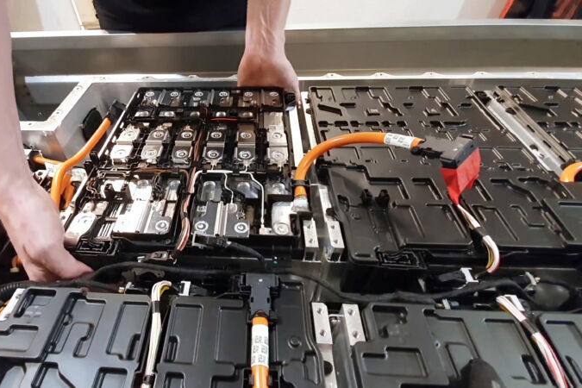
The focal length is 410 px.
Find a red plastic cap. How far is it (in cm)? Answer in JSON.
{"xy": [462, 176], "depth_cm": 49.8}
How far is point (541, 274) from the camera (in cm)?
49.6
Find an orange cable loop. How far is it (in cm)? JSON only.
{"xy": [335, 144], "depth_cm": 58.2}
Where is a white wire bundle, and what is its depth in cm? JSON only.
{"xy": [484, 240], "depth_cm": 47.3}
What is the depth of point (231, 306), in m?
0.43
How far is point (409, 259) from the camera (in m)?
0.48
